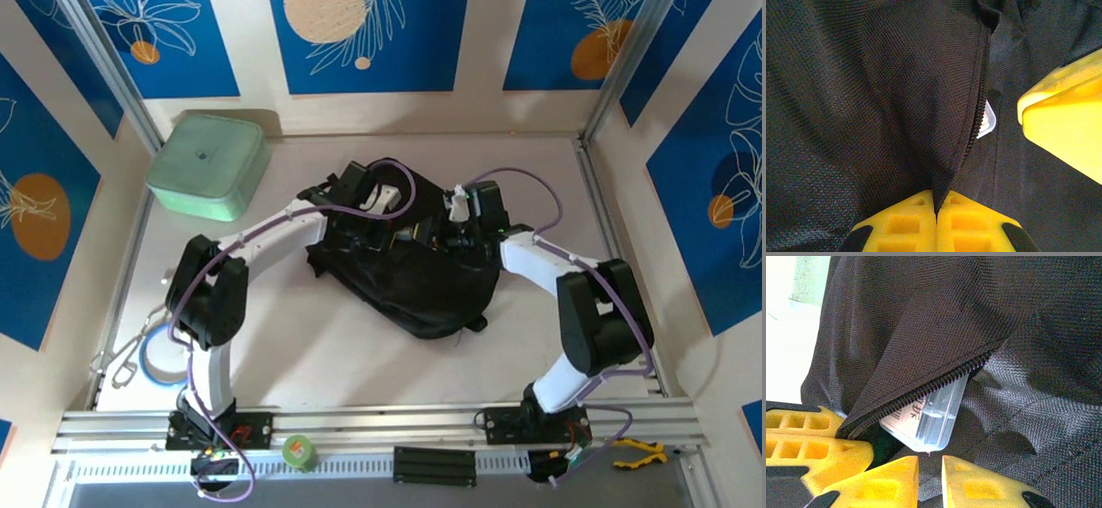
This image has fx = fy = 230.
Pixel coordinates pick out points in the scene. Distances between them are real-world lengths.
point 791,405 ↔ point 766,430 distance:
2.2 centimeters
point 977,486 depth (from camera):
7.2 centimeters
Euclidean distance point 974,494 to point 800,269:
46.9 centimeters
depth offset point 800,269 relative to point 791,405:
26.1 centimeters
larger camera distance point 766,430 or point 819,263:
point 819,263
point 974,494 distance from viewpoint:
7.2 centimeters
